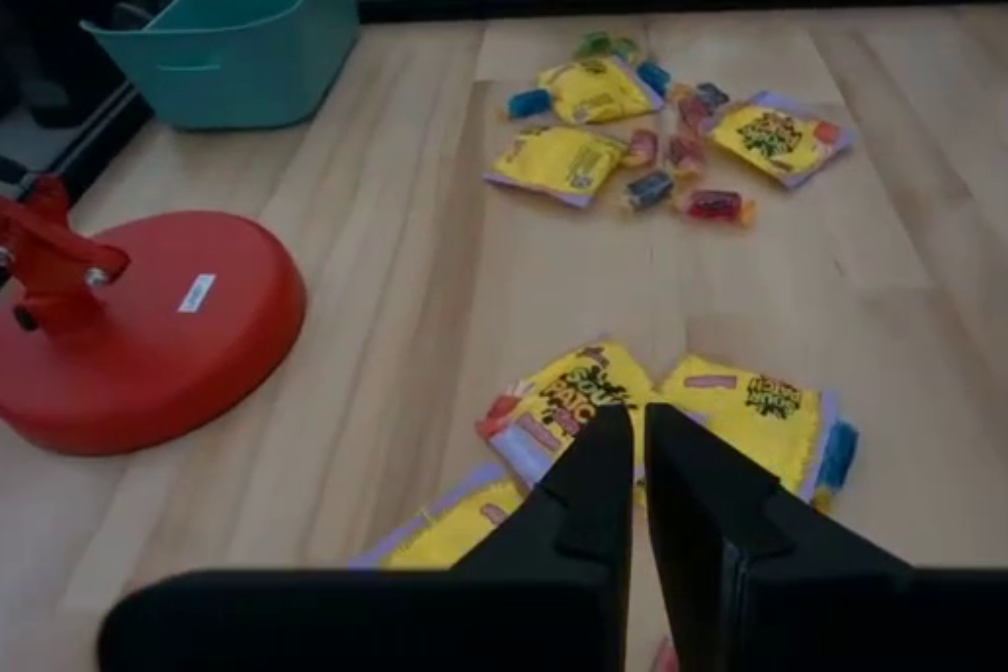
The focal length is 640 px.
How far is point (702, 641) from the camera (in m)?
0.07
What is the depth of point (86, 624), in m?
0.23
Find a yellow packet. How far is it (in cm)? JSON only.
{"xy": [559, 161], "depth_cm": 40.0}
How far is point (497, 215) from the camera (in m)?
0.39
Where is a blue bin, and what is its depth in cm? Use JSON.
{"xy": [235, 59], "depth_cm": 41.3}
